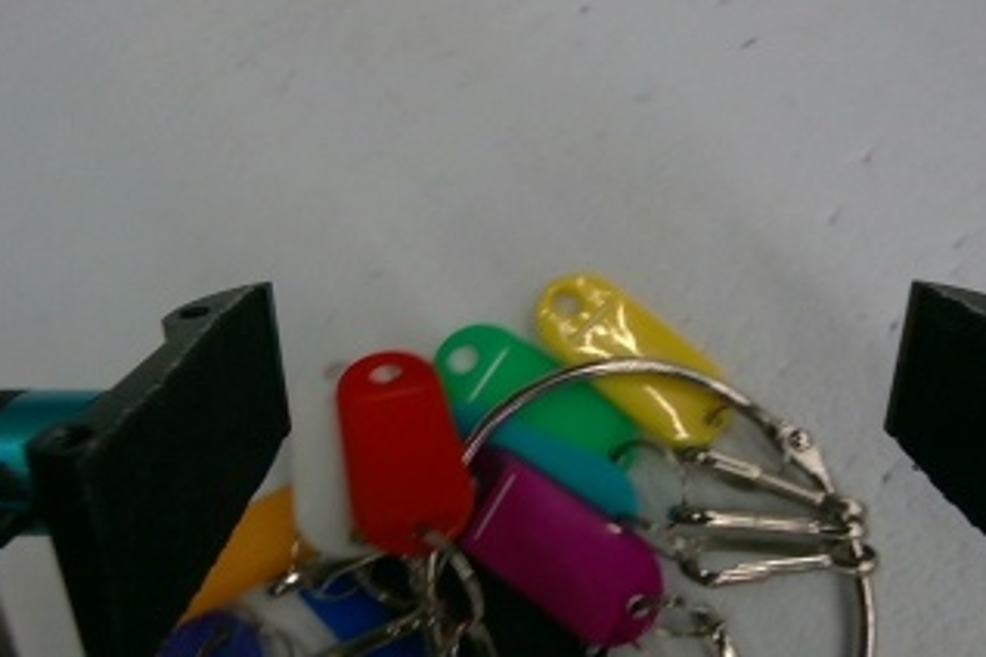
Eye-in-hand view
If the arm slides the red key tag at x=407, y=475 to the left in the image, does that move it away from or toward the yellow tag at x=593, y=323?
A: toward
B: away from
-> B
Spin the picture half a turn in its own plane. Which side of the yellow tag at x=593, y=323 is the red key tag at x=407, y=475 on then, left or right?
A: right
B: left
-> A
